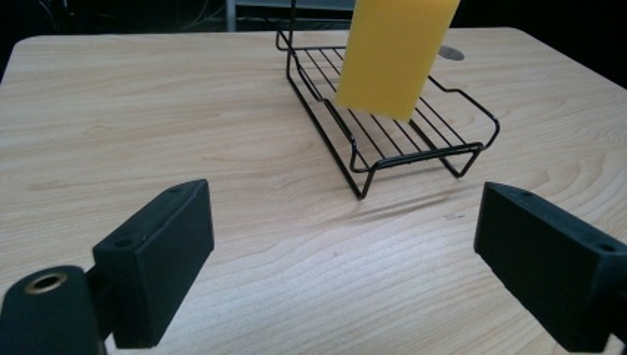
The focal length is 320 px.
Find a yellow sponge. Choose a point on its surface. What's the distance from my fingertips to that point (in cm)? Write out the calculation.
Where the fingertips would meet: at (341, 199), depth ≈ 11.4 cm
Yellow sponge: at (400, 27), depth ≈ 23.1 cm
Ahead = object depth − fingertip depth = 23.1 − 11.4 = 11.7 cm
Right of the fingertips ≈ 5.3 cm
Down from the fingertips ≈ -11.6 cm
Total distance = √(ahead² + right² + down²) = √(11.7² + 5.3² + (-11.6)²) = 17.3 cm
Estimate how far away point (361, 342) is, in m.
0.189
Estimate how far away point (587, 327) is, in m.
0.063
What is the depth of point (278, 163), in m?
0.278
